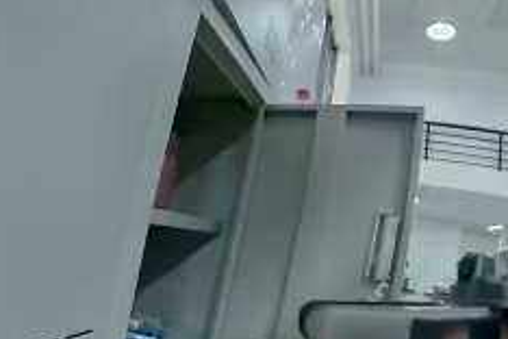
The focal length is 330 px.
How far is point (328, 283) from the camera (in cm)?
44.3
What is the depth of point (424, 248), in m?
5.43
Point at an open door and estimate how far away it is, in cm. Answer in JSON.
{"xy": [359, 220], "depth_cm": 43.8}
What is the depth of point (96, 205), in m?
0.23
